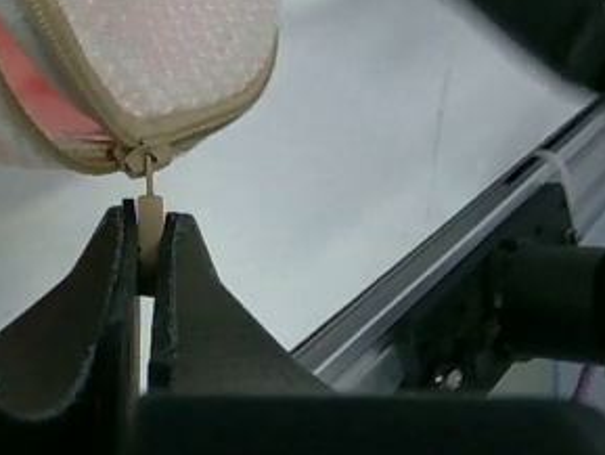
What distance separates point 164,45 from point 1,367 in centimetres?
8.1

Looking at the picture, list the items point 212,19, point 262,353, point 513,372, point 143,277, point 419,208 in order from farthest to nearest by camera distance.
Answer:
point 513,372
point 419,208
point 212,19
point 143,277
point 262,353

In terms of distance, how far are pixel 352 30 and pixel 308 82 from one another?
0.151 ft

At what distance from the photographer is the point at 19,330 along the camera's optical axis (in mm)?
89

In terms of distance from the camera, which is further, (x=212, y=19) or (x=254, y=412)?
(x=212, y=19)

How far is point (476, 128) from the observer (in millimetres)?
495

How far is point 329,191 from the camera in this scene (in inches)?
15.29

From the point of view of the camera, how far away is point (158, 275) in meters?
0.112

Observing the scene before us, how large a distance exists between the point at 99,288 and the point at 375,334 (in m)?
0.319

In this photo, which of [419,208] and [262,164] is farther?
[419,208]

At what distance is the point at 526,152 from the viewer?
546 millimetres

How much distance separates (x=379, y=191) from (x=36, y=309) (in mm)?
333

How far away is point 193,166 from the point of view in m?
0.321

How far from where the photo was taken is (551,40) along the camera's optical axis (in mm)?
232

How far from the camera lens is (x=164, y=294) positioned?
0.337 feet

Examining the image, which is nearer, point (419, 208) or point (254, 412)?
point (254, 412)

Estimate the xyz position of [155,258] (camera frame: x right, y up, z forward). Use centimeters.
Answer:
(-2.1, -0.5, 11.9)

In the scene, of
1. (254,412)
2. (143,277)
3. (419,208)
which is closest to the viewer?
(254,412)

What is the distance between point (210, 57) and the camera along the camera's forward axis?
153 mm

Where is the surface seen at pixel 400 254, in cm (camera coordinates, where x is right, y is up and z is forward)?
(4.9, -1.3, 43.6)

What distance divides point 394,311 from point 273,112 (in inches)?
5.00

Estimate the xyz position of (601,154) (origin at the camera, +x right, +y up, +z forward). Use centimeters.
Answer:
(21.7, 5.5, 63.1)

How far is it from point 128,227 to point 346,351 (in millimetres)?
276
